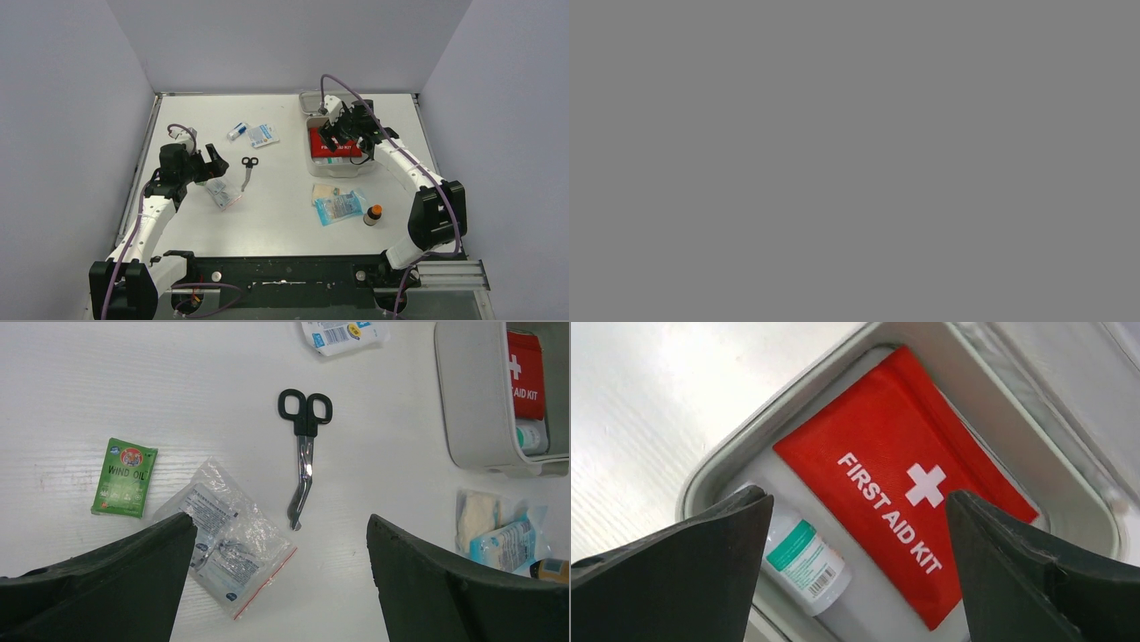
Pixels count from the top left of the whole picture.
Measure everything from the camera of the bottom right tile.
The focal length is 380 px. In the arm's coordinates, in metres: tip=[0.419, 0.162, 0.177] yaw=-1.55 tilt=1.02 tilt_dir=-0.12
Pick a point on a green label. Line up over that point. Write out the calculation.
Green label: pixel (807, 561)
Going straight down, the gripper lands at: (818, 497)
Gap right in the image ≈ -0.009 m
Gap up in the image ≈ -0.043 m
Image right, in the arm's axes = (cos(yaw), sin(yaw)) = (cos(-1.55), sin(-1.55)) = (0.021, -1.000)
Image up, in the arm's axes = (-sin(yaw), cos(yaw)) = (1.000, 0.021)
Move = gap right * image right + gap up * image up = -0.009 * (0.021, -1.000) + (-0.043) * (1.000, 0.021) = (-0.043, 0.008) m
Goal = tip + move = (0.419, 0.162) + (-0.043, 0.008) = (0.376, 0.170) m
Length of the move = sqrt((-0.043)^2 + 0.008^2) = 0.044 m
Already lined up (within 0.02 m)? 0.044 >= 0.02, so no
